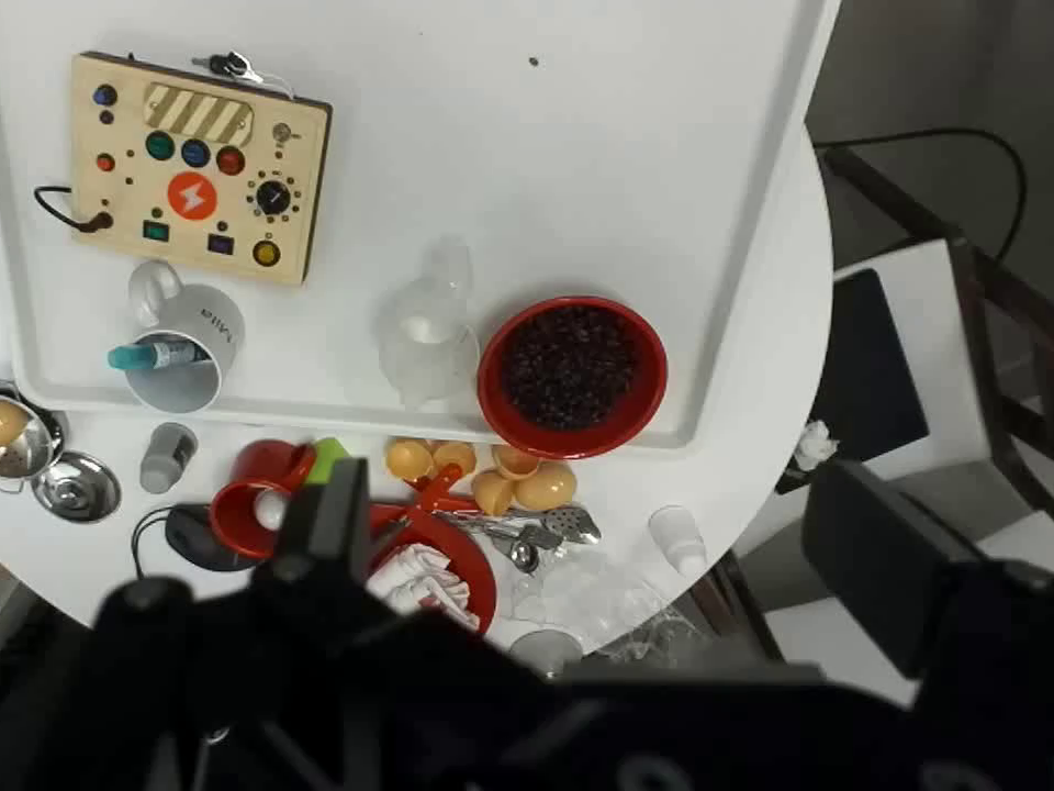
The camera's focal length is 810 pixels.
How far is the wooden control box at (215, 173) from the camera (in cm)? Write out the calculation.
Physical span ≈ 19.6 cm
Opposite edges: (72, 145), (317, 193)
Span in the image = √((317 − 72)² + (193 − 145)²) = 250 px
Depth = focal length × physical span / span in the image = 810 × 19.6 / 250 = 63.5 cm
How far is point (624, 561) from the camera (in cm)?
85.7
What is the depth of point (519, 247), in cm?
68.6
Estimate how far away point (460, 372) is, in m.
0.728
